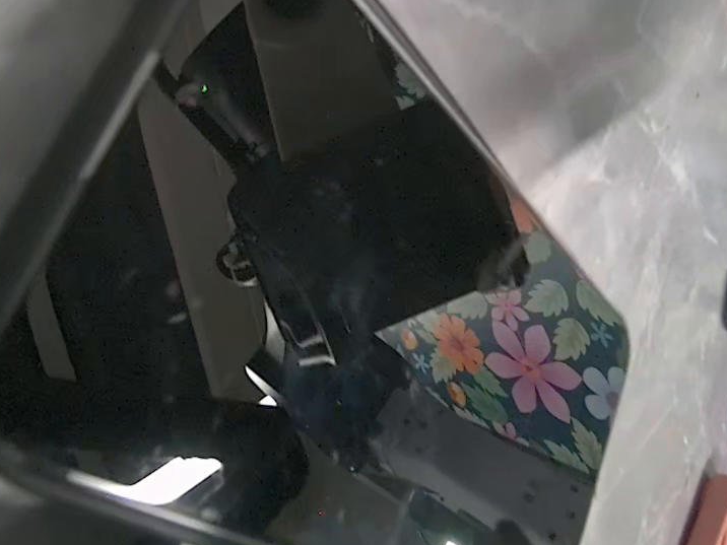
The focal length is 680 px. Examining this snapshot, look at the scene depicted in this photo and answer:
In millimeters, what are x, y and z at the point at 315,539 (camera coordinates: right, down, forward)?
(-8, 40, 117)

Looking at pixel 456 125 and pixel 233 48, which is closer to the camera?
pixel 233 48

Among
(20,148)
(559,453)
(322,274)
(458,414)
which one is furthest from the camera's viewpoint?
(559,453)

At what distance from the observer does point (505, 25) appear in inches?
6.00

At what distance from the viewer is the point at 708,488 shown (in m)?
0.315

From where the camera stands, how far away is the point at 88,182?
0.082 metres

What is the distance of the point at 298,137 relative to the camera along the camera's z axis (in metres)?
0.102

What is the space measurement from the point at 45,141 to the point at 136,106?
0.012 metres

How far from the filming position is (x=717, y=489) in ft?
1.028

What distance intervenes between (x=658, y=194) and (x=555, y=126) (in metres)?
0.081

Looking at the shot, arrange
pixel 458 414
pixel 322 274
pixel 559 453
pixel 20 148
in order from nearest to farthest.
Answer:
pixel 20 148 → pixel 322 274 → pixel 458 414 → pixel 559 453

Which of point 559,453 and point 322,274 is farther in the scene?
point 559,453

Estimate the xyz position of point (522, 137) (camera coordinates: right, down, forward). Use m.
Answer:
(0.038, -0.032, 0.165)

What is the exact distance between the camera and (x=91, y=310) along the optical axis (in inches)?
3.34

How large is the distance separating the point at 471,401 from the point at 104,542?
71 millimetres

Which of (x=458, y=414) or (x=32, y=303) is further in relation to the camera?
(x=458, y=414)

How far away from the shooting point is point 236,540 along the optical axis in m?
0.106

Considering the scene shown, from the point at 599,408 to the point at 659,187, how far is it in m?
0.098

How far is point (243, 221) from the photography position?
0.098 meters

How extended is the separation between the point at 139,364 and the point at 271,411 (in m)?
0.024

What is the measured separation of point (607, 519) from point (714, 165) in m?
0.140

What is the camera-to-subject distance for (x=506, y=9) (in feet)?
0.497

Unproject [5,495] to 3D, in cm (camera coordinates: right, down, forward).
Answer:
(-4.4, 2.5, 8.6)
